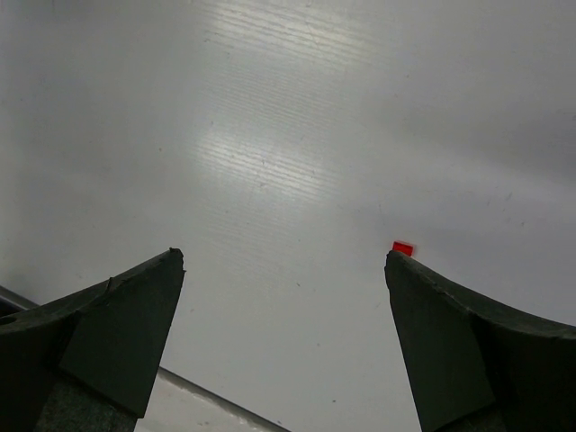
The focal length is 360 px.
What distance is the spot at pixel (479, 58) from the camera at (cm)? 23.1 centimetres
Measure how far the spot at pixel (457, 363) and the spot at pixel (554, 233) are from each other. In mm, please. 227 millimetres
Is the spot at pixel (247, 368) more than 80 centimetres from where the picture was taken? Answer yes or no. No
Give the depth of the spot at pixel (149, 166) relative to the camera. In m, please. 0.346 metres
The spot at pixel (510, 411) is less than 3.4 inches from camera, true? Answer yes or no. Yes
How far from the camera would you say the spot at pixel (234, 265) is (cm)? 35.3 centimetres
